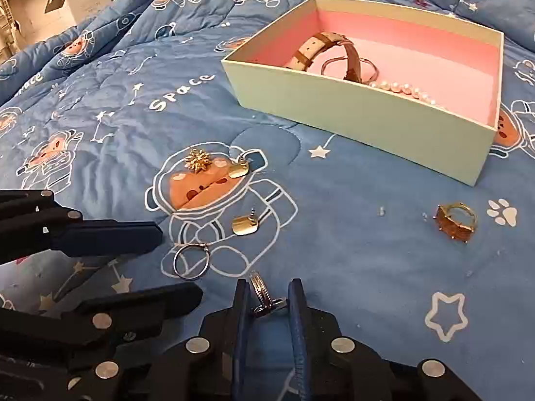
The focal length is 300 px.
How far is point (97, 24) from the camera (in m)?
0.403
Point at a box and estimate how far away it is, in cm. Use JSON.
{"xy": [365, 111], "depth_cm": 16.7}
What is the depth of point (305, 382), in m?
0.071
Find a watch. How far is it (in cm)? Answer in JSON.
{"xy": [317, 50], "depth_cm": 17.8}
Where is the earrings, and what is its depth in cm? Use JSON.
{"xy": [245, 224], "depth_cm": 15.8}
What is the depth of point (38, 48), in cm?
37.5
